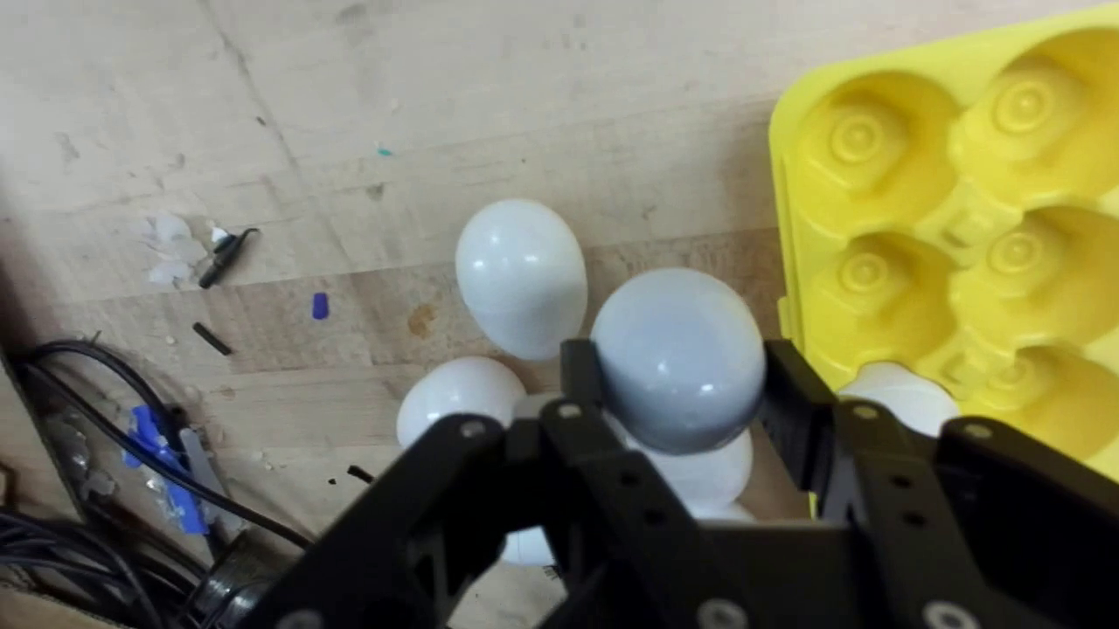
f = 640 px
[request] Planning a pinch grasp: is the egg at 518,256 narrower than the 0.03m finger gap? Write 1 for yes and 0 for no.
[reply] 0
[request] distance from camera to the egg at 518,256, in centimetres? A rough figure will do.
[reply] 21cm.
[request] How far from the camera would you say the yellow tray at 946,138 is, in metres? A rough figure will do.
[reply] 0.19m, roughly.
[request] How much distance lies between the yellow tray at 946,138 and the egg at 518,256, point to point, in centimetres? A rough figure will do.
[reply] That's roughly 13cm.
